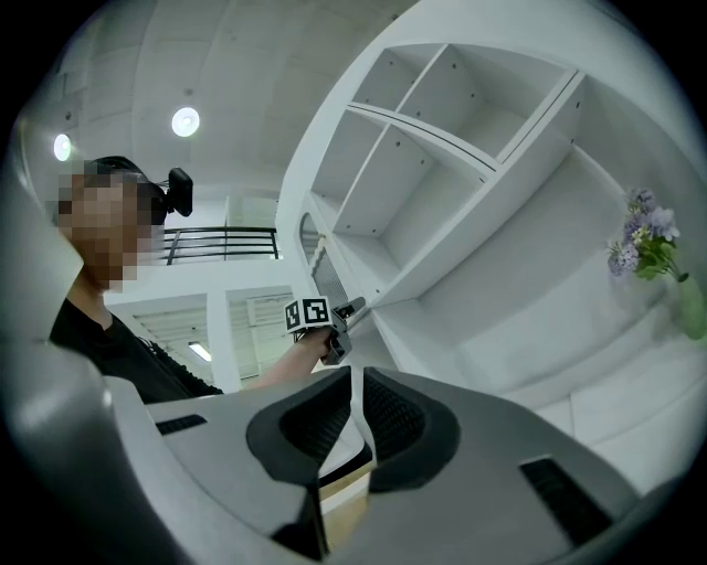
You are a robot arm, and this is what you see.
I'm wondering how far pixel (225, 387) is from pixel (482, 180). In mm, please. 2072 mm
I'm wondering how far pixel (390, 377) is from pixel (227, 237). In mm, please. 3084 mm
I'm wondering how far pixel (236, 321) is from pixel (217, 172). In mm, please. 3335 mm
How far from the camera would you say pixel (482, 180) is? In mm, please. 257 mm
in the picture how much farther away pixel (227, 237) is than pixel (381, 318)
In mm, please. 1779 mm
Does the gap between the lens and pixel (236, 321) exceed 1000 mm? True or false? True
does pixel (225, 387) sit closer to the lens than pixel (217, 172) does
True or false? True
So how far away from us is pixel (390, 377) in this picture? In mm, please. 86 mm
